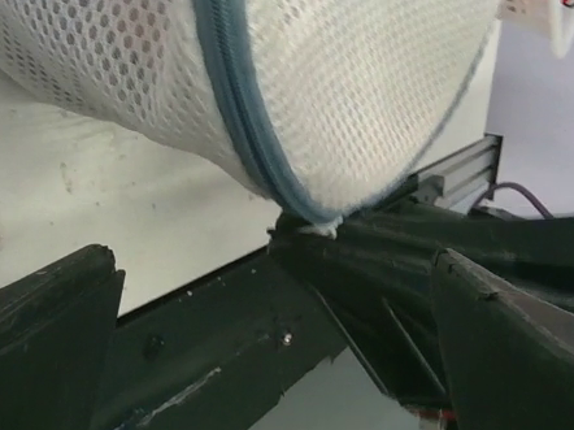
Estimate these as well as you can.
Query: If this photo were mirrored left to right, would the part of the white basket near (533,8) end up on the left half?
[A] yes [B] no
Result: A
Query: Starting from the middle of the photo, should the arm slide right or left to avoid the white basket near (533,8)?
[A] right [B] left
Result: B
